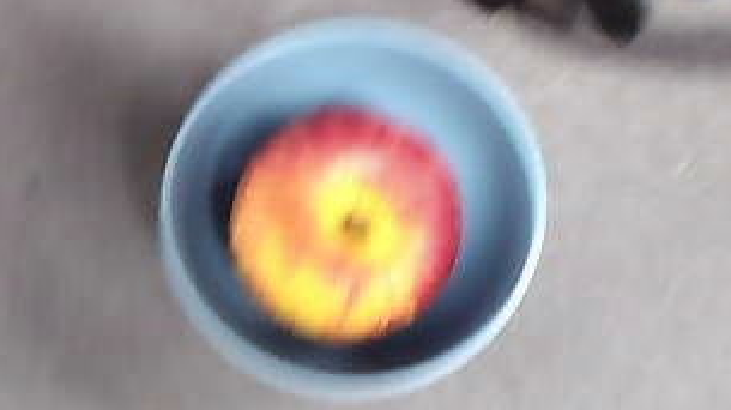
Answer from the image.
What's the straight distance from the apple at (348, 207) over to the blue bowl at (384, 65)?
a: 0.036 metres b: 0.059 metres
b
Can the hand, opened 0.2 metres, get around the blue bowl?
a: No b: Yes
b
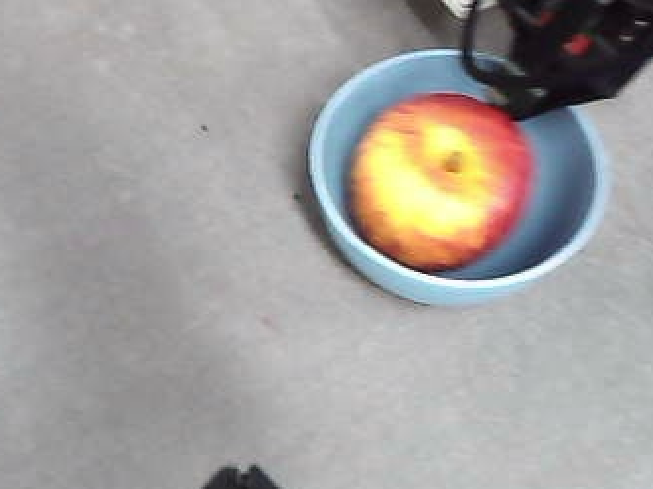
What's the straight distance from the apple at (442, 166) over to the blue bowl at (565, 206)?
a: 0.108 metres b: 0.033 metres c: 0.019 metres d: 0.060 metres
d
